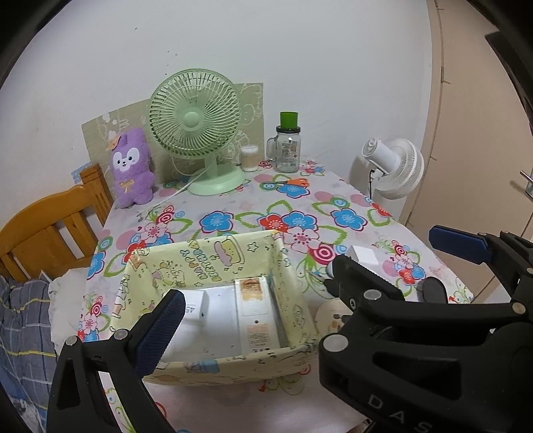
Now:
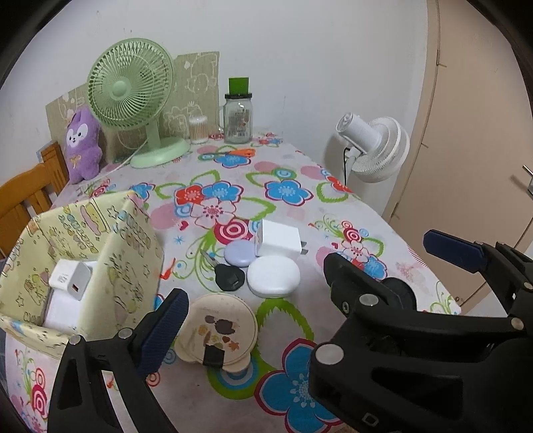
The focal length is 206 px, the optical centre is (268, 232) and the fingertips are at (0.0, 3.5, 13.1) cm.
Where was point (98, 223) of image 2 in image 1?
[232, 256]
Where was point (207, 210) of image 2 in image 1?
[297, 237]
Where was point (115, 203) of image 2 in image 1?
[257, 239]
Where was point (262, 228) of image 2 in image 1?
[354, 251]
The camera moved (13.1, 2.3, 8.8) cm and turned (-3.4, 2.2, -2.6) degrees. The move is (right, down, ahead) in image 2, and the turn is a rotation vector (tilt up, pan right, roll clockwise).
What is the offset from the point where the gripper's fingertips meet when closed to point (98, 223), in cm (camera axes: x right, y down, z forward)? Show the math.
Same point in image 1: (232, 256)
Lens distortion: too large to triangulate
Estimated depth: about 16.6 cm
Right of the camera: about -18.5 cm
Down from the camera: about -1.0 cm
From the fingertips = (right, down, depth) - fingertips = (-18.5, -1.0, 16.6) - (0.0, 3.5, 13.1) = (-18.5, -4.5, 3.5) cm
Between the fingers? no
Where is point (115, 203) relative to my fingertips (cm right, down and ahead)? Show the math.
Same point in image 1: (257, 239)
Lens distortion: too large to triangulate
Estimated depth: about 16.1 cm
Right of the camera: about -15.2 cm
Down from the camera: about -2.9 cm
From the fingertips = (right, down, depth) - fingertips = (-15.2, -2.9, 16.1) - (0.0, 3.5, 13.1) = (-15.2, -6.4, 3.0) cm
Between the fingers? no
